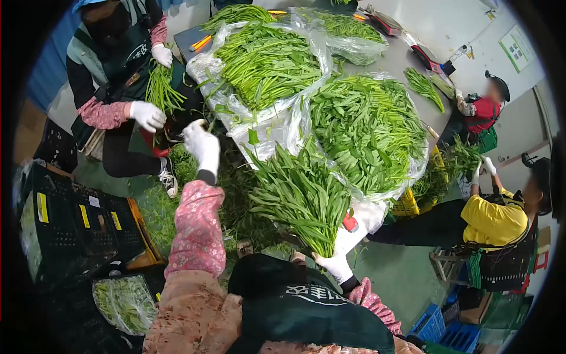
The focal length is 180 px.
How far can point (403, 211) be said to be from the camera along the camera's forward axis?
979 mm

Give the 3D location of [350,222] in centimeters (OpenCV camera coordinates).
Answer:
(18.8, 13.7, 51.4)

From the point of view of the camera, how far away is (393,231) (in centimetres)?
103.0

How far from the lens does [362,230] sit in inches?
20.80

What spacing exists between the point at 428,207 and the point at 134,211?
198.6 centimetres

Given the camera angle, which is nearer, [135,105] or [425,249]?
[135,105]

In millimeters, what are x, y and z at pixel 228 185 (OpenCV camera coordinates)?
(-342, 45, 1007)

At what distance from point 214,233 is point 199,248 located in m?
0.05

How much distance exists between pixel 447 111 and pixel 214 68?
1.51 meters

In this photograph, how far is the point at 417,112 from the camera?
0.69m

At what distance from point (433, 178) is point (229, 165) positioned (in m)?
1.34

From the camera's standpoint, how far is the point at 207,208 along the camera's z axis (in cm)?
32.6

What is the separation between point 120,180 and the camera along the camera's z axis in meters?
0.90

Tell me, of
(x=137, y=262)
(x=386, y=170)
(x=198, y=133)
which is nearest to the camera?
(x=198, y=133)

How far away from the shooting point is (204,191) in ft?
1.07

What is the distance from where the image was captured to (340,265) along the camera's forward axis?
40.8 cm

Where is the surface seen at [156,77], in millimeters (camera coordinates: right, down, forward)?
(-546, -411, 512)

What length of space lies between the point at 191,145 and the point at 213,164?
0.09 meters

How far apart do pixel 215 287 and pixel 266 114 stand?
1.605ft

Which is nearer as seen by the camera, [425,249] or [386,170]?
[386,170]

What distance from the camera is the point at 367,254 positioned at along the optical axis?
1.31 metres

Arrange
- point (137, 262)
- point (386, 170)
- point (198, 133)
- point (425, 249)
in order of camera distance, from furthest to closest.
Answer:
point (425, 249)
point (137, 262)
point (386, 170)
point (198, 133)
